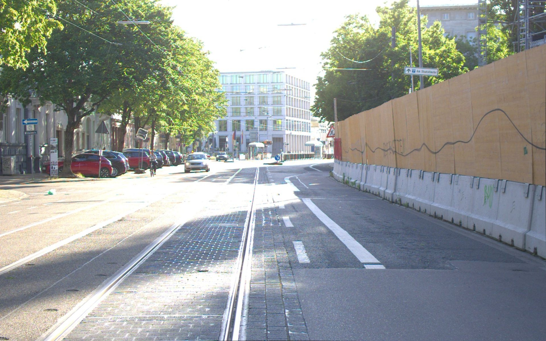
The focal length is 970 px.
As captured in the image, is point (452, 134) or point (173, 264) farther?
point (452, 134)

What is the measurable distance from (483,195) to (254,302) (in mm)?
9746

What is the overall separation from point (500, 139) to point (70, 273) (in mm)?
8495

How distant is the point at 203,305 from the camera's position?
9.40 metres

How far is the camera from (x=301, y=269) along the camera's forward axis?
40.7 ft

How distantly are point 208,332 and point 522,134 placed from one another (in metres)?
9.03

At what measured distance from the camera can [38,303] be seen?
9.71 m

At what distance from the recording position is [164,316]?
28.7ft

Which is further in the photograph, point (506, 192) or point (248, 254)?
point (506, 192)

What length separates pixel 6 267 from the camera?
12.8 m

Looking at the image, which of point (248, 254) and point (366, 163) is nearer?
point (248, 254)

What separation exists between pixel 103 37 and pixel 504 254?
3899 centimetres

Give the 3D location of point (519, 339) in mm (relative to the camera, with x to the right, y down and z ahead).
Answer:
(2084, 1443, 8192)

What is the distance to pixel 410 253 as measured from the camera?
47.0ft

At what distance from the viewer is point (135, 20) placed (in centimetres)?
5670

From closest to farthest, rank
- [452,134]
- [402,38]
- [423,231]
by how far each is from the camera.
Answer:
[423,231]
[452,134]
[402,38]

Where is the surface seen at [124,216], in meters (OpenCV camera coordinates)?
(-3.38, 1.13, 22.41)

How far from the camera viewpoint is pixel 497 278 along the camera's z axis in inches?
469

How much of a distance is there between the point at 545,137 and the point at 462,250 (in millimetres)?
2121

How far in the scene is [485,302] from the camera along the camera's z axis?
10.1 metres

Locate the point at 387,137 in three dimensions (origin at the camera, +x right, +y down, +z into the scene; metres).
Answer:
(3.99, -1.01, 33.56)

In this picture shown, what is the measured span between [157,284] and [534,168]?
678 centimetres

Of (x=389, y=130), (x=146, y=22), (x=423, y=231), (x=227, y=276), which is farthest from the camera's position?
(x=146, y=22)
